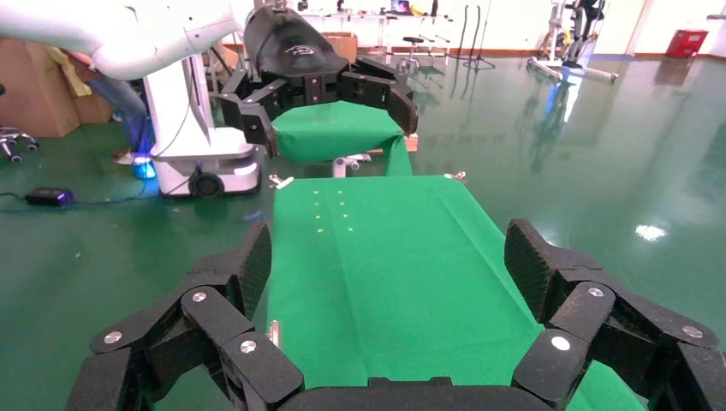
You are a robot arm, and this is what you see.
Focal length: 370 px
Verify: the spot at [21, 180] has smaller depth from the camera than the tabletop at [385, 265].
no
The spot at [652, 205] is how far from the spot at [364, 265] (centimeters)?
216.8 cm
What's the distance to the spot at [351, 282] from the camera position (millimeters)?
801 mm
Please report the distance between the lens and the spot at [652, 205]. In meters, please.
2.186 m
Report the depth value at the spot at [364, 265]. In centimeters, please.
85.1 cm
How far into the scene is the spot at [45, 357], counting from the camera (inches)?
52.8 in
